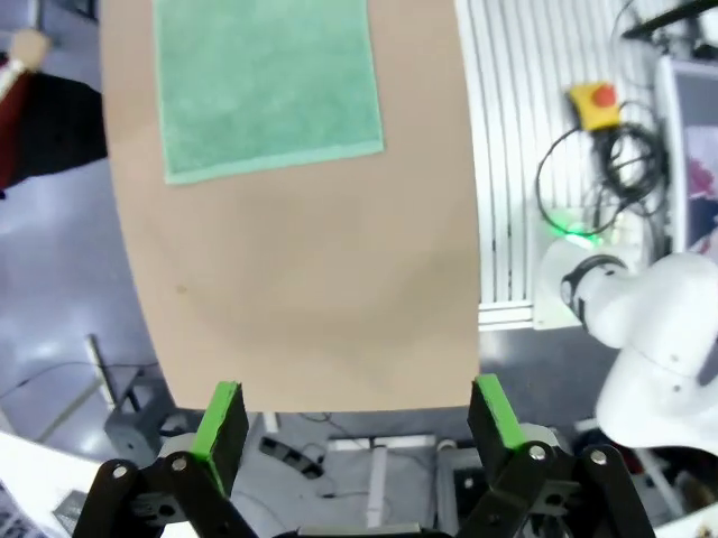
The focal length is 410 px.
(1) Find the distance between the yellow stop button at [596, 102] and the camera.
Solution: It's about 55.6cm away.
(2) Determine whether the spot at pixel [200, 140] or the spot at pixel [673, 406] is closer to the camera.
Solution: The spot at pixel [673, 406] is closest.
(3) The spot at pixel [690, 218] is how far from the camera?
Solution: Depth: 59.8cm.
